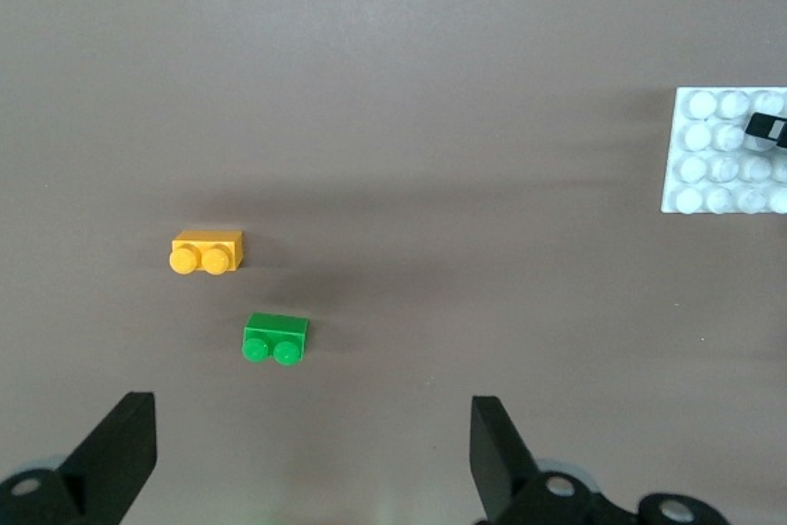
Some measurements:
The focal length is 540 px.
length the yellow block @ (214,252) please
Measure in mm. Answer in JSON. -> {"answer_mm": 68}
